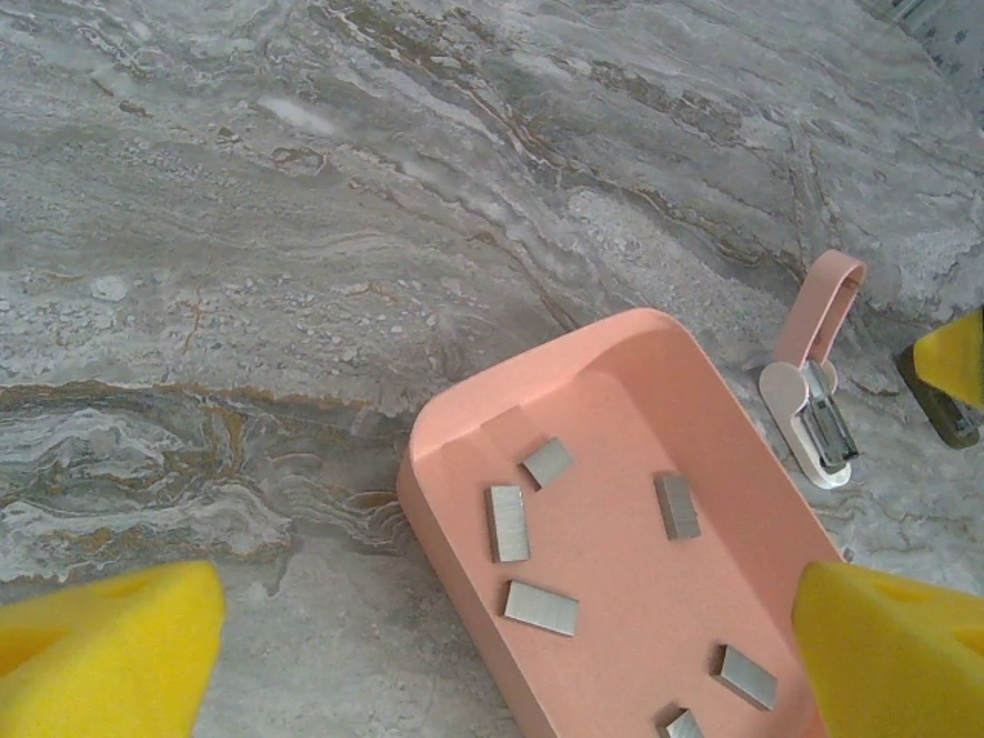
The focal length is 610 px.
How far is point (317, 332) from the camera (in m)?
0.227
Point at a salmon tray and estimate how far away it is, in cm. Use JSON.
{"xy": [531, 385], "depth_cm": 24.5}
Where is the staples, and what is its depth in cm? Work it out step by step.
Position in the image: (509, 523)
Edges: (502, 486), (512, 561)
Span in the image = √((512 - 502)² + (561 - 486)²) = 76 px
Real span ≈ 2.6 cm
Depth = focal length · real span / span in the image = 610 · 2.6 / 76 = 20.9 cm
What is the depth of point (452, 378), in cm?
24.1
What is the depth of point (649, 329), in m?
0.243
